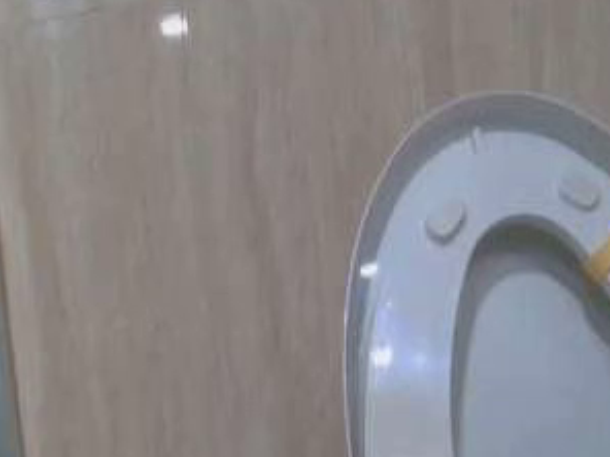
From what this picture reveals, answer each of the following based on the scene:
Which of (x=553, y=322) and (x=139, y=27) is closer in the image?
(x=553, y=322)

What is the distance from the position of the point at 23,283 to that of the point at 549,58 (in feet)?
2.531

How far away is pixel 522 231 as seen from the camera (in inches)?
26.80

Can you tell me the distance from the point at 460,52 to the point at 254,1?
0.964 feet

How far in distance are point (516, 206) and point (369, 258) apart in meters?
0.147

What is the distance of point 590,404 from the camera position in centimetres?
66.1

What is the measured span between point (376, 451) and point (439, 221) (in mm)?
182

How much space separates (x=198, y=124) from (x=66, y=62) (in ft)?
0.636

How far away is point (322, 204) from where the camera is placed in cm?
93.4

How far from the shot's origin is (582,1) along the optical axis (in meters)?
1.005

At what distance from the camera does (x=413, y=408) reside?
0.603 m

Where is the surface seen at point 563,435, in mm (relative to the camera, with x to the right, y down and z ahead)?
(249, 152, 656)

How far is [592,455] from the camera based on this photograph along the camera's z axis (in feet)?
2.137

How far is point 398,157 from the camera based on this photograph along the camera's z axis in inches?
27.46

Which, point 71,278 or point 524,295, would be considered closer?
point 524,295

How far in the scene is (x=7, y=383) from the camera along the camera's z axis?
0.853 m

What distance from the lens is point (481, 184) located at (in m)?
0.682

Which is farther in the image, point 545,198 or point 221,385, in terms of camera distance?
point 221,385

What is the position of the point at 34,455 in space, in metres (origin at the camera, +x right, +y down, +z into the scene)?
(-0.368, 0.229, 0.852)

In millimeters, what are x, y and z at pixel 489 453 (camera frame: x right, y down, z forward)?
(176, 165, 647)

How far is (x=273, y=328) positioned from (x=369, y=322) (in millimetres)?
288
